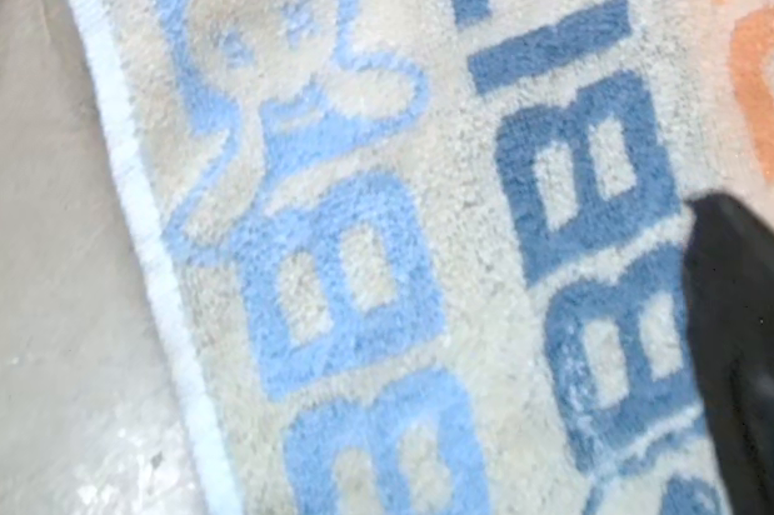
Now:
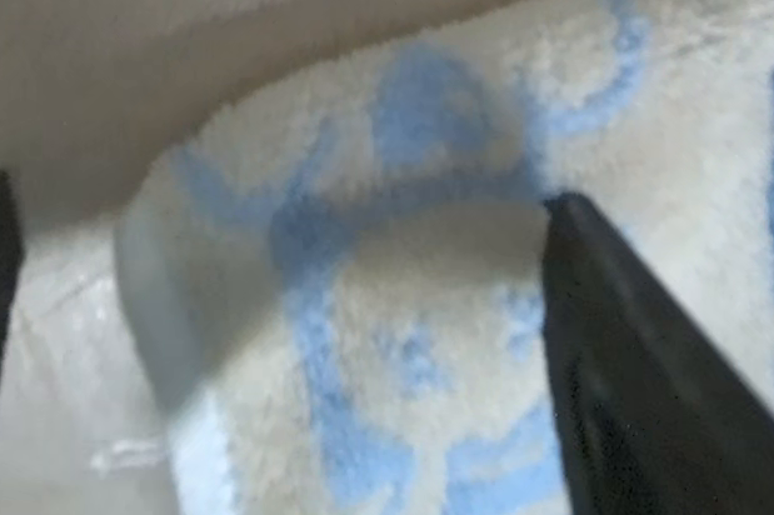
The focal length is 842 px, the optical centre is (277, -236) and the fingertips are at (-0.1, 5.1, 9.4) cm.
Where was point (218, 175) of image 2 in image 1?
out of view
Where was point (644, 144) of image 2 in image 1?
out of view
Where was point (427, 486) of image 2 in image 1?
[249, 131]
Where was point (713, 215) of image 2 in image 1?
out of view
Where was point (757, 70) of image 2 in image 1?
out of view
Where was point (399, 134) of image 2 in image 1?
out of view
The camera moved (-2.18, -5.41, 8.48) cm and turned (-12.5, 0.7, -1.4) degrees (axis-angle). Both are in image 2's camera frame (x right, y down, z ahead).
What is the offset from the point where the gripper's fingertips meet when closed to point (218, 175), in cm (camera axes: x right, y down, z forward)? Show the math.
Match in image 1: out of view, so can't triangulate
Depth ≈ 9.5 cm
Right of the camera ≈ -0.7 cm
Down from the camera ≈ 4.3 cm
From the fingertips = (right, down, depth) - fingertips = (-0.7, 4.3, 9.5) - (-0.1, 5.1, 9.4) = (-0.6, -0.8, 0.1) cm
Between the fingers? yes
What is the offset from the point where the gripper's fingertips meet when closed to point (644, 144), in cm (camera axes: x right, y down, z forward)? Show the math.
Match in image 1: out of view, so can't triangulate
Depth ≈ 9.9 cm
Right of the camera ≈ 4.3 cm
Down from the camera ≈ 4.2 cm
From the fingertips = (right, down, depth) - fingertips = (4.3, 4.2, 9.9) - (-0.1, 5.1, 9.4) = (4.4, -0.9, 0.5) cm
Between the fingers? maybe
